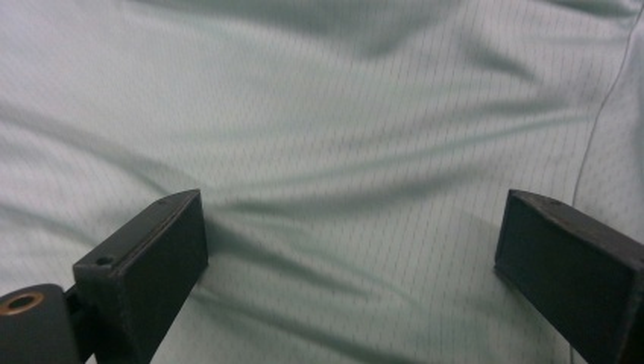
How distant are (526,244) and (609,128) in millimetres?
75

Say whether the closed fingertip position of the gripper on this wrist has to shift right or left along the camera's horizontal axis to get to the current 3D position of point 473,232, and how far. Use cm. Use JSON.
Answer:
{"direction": "right", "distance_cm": 4.1}

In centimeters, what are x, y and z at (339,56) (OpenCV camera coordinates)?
(0.8, -5.2, 13.7)

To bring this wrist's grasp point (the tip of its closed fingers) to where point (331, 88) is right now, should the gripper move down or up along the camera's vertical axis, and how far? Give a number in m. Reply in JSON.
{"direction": "up", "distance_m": 0.044}

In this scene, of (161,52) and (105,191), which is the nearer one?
(105,191)

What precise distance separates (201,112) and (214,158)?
0.071ft

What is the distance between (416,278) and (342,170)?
44 millimetres

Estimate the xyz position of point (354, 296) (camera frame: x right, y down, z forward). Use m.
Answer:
(0.010, 0.036, 0.102)

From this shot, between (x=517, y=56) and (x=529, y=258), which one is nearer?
(x=529, y=258)

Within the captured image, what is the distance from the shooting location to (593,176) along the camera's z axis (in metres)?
0.110

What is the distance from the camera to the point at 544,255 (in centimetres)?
7.3

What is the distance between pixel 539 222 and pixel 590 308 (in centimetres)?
1.9

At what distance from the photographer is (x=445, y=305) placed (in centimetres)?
10.1

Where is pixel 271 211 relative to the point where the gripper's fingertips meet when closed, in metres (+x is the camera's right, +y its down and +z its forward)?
(-0.026, 0.004, 0.001)

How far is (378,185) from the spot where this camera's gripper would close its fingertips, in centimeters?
1.3

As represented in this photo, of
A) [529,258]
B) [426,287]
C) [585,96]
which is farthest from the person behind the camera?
[585,96]

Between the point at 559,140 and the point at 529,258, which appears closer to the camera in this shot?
the point at 529,258

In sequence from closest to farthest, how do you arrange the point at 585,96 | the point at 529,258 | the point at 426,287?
1. the point at 529,258
2. the point at 426,287
3. the point at 585,96

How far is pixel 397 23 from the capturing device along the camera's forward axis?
0.465ft

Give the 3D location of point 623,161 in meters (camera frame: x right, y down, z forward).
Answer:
(0.103, -0.007, 0.111)

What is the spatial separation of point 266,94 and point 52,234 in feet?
0.300

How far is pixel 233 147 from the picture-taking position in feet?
0.405

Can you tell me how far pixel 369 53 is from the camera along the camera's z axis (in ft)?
0.449

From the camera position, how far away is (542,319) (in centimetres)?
8.3

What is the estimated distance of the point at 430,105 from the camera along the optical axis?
0.415 ft

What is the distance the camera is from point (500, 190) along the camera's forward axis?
0.113 meters
